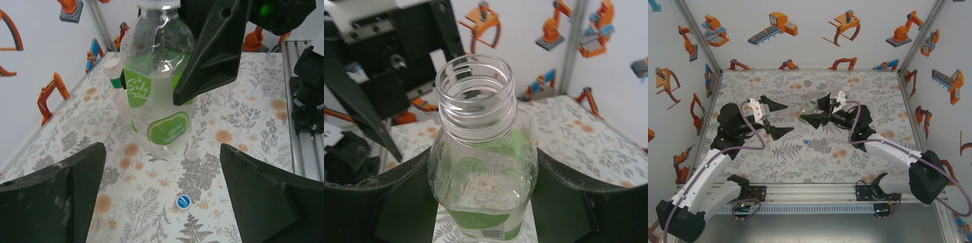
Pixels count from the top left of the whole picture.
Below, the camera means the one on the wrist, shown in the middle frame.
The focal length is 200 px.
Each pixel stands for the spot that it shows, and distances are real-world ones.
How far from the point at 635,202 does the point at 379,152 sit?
0.649m

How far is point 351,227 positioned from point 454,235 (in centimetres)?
39.7

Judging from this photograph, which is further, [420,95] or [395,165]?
[395,165]

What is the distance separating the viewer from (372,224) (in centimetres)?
5.9

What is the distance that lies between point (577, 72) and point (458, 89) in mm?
837

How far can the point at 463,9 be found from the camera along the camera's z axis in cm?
62.1

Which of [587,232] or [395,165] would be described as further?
[395,165]

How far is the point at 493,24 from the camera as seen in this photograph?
2.194 feet

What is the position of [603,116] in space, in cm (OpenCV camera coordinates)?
(42.8, -1.7, 72.8)

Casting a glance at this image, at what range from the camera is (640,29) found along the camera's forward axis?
0.549m

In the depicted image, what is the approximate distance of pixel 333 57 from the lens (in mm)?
164

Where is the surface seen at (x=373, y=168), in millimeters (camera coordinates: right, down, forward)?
(-300, 126, 521)

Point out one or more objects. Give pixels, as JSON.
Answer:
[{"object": "clear bottle", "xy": [483, 172]}]

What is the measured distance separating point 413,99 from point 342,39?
0.091 m

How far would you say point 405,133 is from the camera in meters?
0.663

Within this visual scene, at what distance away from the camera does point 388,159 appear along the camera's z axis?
56.9cm

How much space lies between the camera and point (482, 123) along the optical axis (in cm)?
8.0
